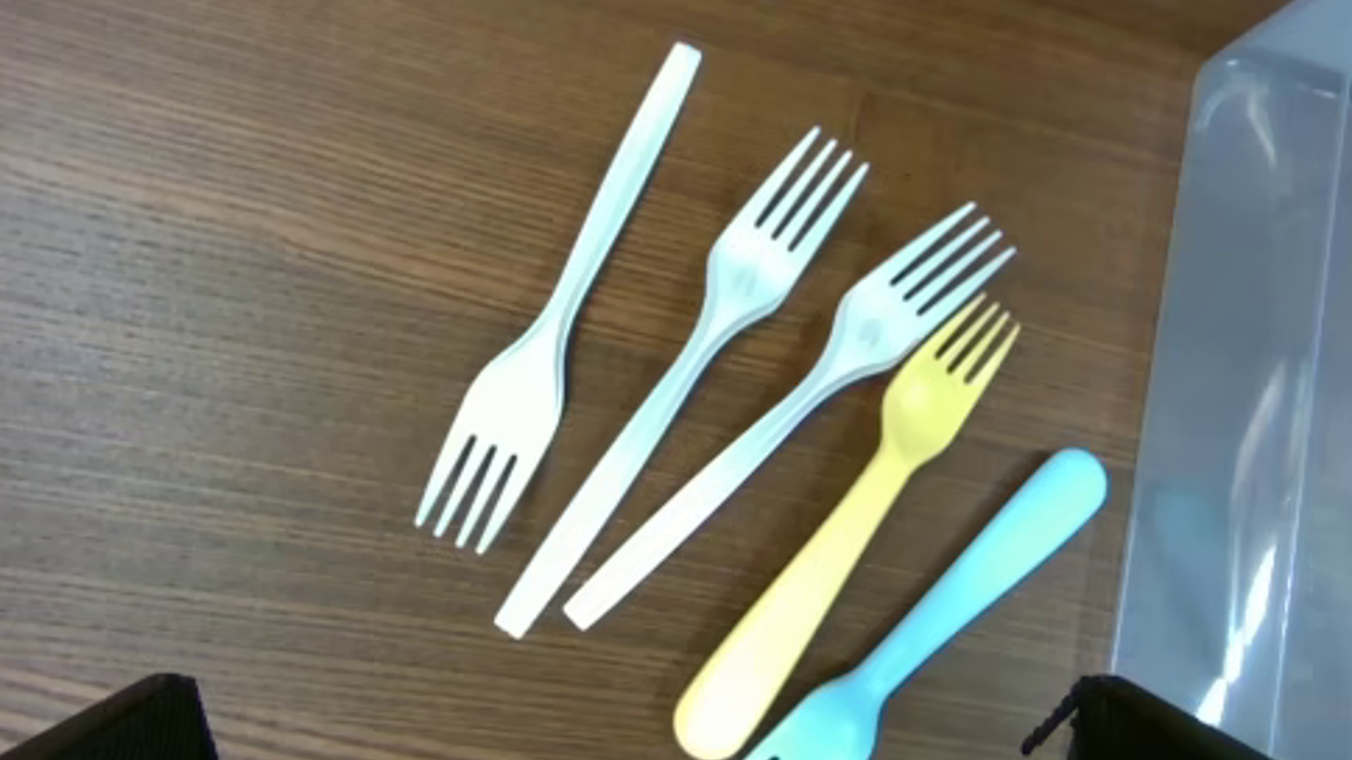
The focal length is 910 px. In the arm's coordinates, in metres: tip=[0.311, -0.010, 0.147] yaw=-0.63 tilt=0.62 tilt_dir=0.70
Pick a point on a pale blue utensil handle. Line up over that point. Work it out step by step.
Pale blue utensil handle: at (1054, 504)
Spot straight below the gripper: (540, 604)
Gap right in the picture ≈ 0.155 m
Gap up in the picture ≈ 0.029 m
Picture right, in the arm's axes = (cos(yaw), sin(yaw)) = (cos(-0.63), sin(-0.63)) = (0.808, -0.589)
Picture up, in the arm's axes = (-sin(yaw), cos(yaw)) = (0.589, 0.808)
Move = gap right × picture right + gap up × picture up = 0.155 × (0.808, -0.589) + 0.029 × (0.589, 0.808) = (0.142, -0.068) m
Goal = tip + move = (0.311, -0.010) + (0.142, -0.068) = (0.453, -0.078) m
Distance to move = √(0.142² + (-0.068)²) = 0.157 m
Already lined up (within 0.02 m)? 0.157 ≥ 0.02, so no
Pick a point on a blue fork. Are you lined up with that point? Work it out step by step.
Blue fork: at (814, 750)
Spot straight below the gripper: (540, 604)
Gap right in the picture ≈ 0.075 m
Gap up in the picture ≈ -0.040 m
Picture right, in the arm's axes = (cos(yaw), sin(yaw)) = (cos(-0.63), sin(-0.63)) = (0.808, -0.589)
Picture up, in the arm's axes = (-sin(yaw), cos(yaw)) = (0.589, 0.808)
Move = gap right × picture right + gap up × picture up = 0.075 × (0.808, -0.589) + (-0.040) × (0.589, 0.808) = (0.037, -0.076) m
Goal = tip + move = (0.311, -0.010) + (0.037, -0.076) = (0.348, -0.086) m
Distance to move = √(0.037² + (-0.076)²) = 0.085 m
Lined up (within 0.02 m)? 0.085 ≥ 0.02, so no
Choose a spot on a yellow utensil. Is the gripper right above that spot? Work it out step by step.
Yellow utensil: at (951, 370)
Spot straight below the gripper: (540, 604)
Gap right in the picture ≈ 0.126 m
Gap up in the picture ≈ 0.071 m
Picture right, in the arm's axes = (cos(yaw), sin(yaw)) = (cos(-0.63), sin(-0.63)) = (0.808, -0.589)
Picture up, in the arm's axes = (-sin(yaw), cos(yaw)) = (0.589, 0.808)
Move = gap right × picture right + gap up × picture up = 0.126 × (0.808, -0.589) + 0.071 × (0.589, 0.808) = (0.144, -0.017) m
Goal = tip + move = (0.311, -0.010) + (0.144, -0.017) = (0.455, -0.027) m
Distance to move = √(0.144² + (-0.017)²) = 0.145 m
Lined up (within 0.02 m)? 0.145 ≥ 0.02, so no
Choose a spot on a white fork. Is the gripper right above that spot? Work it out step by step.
White fork: at (763, 252)
Spot straight below the gripper: (540, 604)
Gap right in the picture ≈ 0.064 m
Gap up in the picture ≈ 0.104 m
Picture right, in the arm's axes = (cos(yaw), sin(yaw)) = (cos(-0.63), sin(-0.63)) = (0.808, -0.589)
Picture up, in the arm's axes = (-sin(yaw), cos(yaw)) = (0.589, 0.808)
Move = gap right × picture right + gap up × picture up = 0.064 × (0.808, -0.589) + 0.104 × (0.589, 0.808) = (0.113, 0.046) m
Goal = tip + move = (0.311, -0.010) + (0.113, 0.046) = (0.424, 0.036) m
Distance to move = √(0.113² + 0.046²) = 0.122 m
Lined up (within 0.02 m)? 0.122 ≥ 0.02, so no
